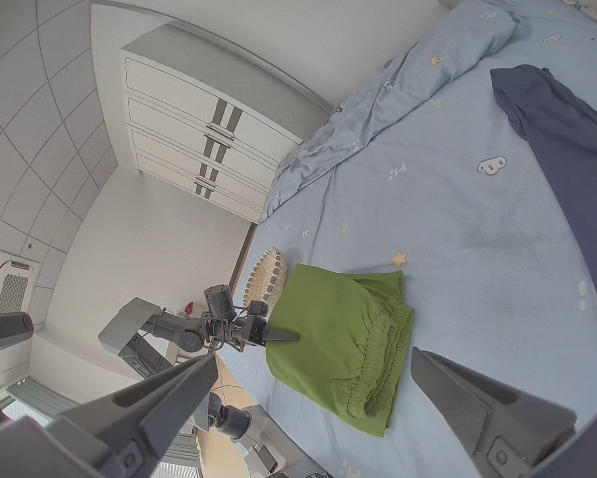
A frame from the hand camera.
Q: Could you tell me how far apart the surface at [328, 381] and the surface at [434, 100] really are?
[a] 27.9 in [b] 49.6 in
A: a
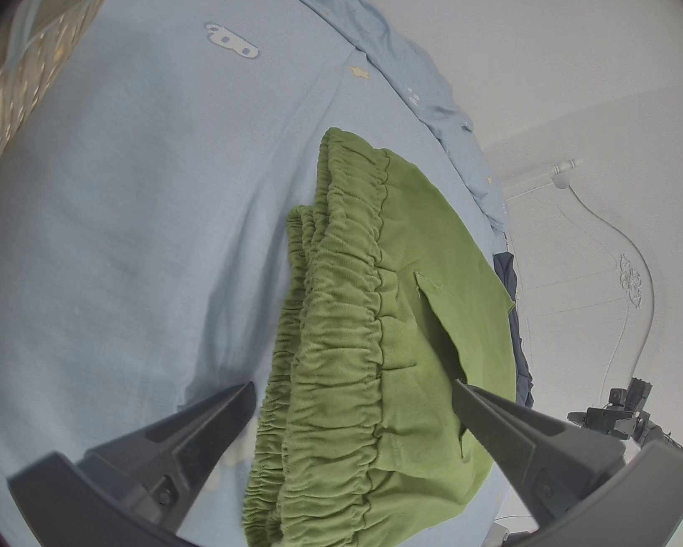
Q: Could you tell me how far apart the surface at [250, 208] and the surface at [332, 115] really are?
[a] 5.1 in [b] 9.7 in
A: a
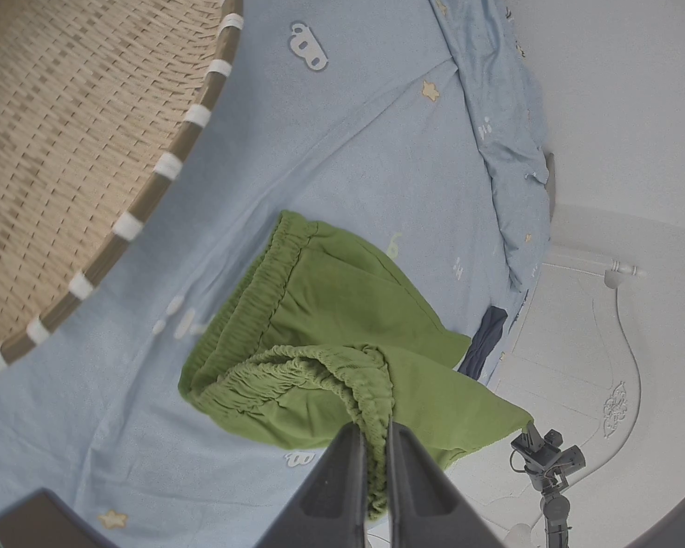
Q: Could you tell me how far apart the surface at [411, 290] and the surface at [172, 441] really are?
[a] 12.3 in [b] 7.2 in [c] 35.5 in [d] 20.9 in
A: a
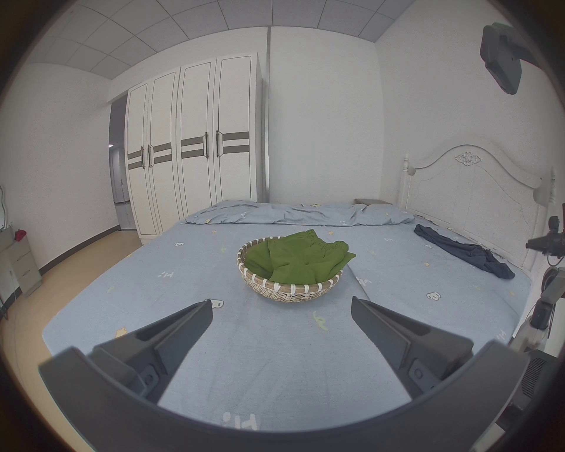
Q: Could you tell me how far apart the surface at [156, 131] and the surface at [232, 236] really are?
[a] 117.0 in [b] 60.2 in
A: b
